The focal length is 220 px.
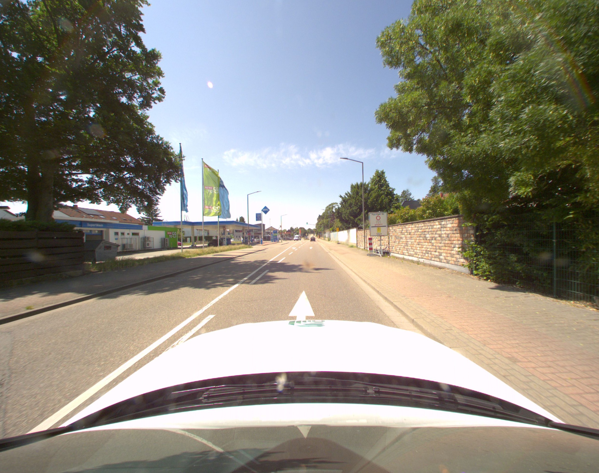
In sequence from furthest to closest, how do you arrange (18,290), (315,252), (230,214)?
1. (230,214)
2. (315,252)
3. (18,290)

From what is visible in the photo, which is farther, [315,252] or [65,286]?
[315,252]

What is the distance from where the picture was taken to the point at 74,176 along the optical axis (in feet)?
41.9

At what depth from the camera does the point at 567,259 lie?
14.8ft

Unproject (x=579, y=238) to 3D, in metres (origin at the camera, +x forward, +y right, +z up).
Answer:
(4.35, 5.34, -0.06)

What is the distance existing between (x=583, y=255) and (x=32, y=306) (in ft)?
39.1

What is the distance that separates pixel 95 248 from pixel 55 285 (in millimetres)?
7004

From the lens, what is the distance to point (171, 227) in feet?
144

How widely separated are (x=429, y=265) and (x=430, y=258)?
0.55m

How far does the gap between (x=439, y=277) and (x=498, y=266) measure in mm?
1468

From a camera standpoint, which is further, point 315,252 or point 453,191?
point 315,252

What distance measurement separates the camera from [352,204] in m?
29.0

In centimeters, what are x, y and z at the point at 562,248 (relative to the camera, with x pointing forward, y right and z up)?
(501, 579, -30)

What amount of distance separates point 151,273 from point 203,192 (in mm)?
15609

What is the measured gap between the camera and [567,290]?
497cm

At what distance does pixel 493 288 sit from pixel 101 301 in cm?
985

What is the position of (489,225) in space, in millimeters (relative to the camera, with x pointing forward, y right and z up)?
(6555, 5427, 273)

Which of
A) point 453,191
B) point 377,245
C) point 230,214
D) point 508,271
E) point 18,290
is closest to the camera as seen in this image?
point 453,191

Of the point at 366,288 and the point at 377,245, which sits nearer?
the point at 366,288

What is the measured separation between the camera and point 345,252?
19519 mm

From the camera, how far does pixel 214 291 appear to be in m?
6.50

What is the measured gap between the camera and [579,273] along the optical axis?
4.58 m

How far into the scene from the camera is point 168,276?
9.58 m
